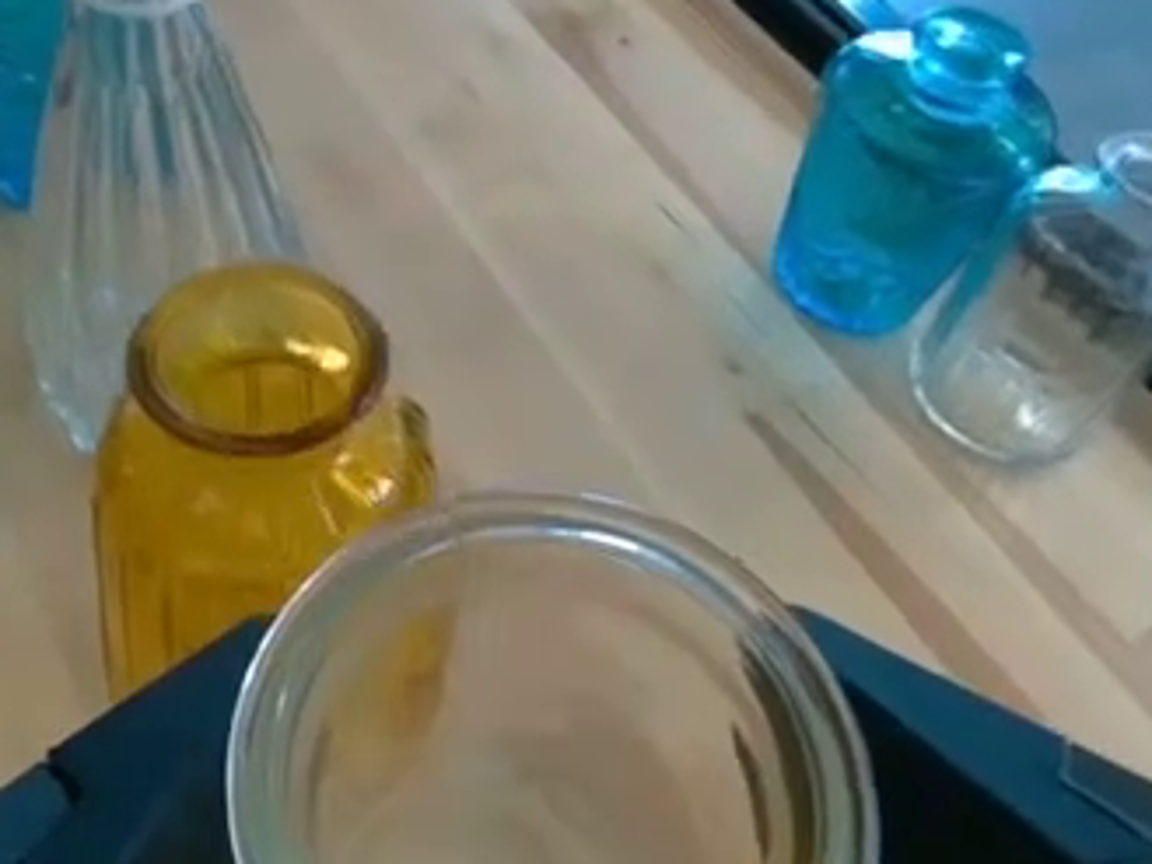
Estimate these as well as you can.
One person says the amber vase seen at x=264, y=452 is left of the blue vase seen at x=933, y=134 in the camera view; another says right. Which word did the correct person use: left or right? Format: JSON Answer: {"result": "left"}
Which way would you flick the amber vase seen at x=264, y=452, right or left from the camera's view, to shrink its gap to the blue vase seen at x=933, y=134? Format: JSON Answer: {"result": "right"}
